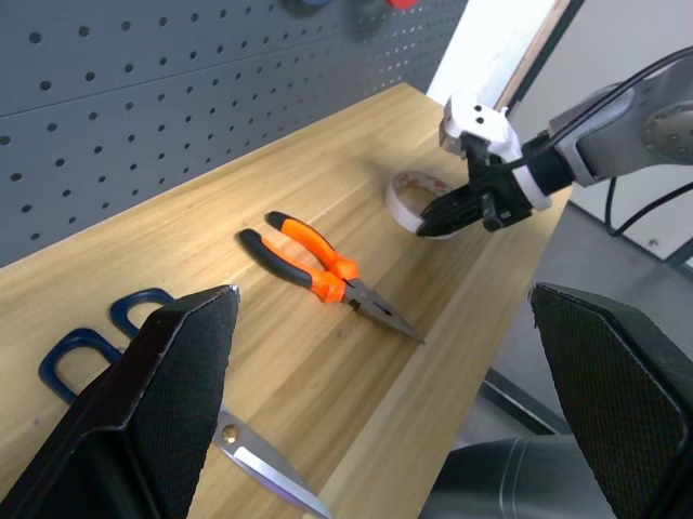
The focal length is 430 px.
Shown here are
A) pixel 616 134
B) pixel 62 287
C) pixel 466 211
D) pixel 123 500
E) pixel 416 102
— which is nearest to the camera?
pixel 123 500

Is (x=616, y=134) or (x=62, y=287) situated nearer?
(x=62, y=287)

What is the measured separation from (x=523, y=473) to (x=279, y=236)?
0.931 ft

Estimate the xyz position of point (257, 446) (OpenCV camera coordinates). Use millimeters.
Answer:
(-46, 98, 224)

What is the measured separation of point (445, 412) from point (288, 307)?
12.4 cm

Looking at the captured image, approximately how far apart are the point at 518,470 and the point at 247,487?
0.253m

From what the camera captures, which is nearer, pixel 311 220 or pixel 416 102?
pixel 311 220

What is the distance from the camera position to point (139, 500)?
6.2 cm

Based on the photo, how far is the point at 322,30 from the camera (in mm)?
371

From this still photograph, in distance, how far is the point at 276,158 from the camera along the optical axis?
15.65 inches

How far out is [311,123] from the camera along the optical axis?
1.492 ft

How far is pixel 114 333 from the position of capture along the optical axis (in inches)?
9.66

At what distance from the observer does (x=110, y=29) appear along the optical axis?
0.219 metres

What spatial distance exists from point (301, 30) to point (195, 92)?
11.3cm

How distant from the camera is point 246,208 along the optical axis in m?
0.343

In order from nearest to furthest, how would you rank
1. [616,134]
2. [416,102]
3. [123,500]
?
[123,500], [616,134], [416,102]

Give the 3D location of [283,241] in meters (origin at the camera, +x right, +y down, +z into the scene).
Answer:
(-0.047, -0.015, 0.334)

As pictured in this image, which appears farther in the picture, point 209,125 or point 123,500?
point 209,125

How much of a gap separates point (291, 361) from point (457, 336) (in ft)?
0.421

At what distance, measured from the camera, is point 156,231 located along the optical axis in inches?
11.82

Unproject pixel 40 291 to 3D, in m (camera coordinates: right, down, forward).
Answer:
(-0.177, 0.018, 0.247)

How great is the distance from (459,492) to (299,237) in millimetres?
285

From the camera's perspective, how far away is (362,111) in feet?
1.662
